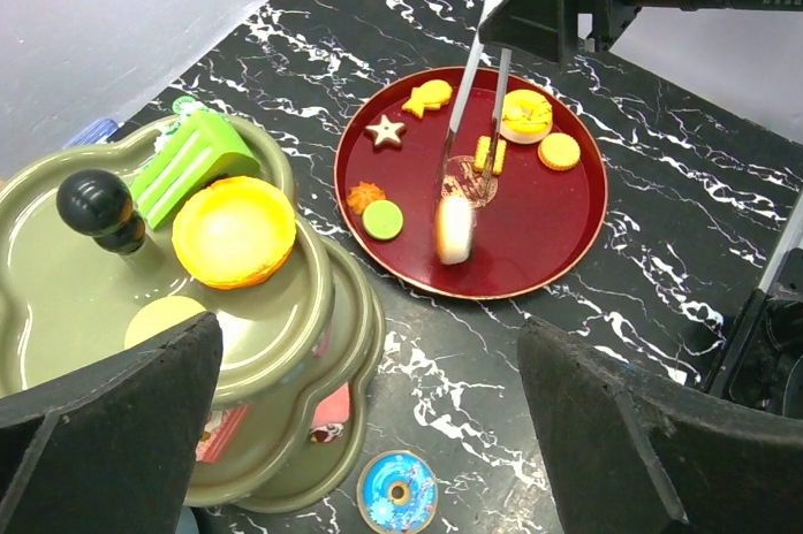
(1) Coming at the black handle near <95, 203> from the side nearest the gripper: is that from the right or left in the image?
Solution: right
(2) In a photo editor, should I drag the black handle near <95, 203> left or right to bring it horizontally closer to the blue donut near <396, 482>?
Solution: right
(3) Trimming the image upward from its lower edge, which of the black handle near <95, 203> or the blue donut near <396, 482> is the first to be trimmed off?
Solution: the blue donut
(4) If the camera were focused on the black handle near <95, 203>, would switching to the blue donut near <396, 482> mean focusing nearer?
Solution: no
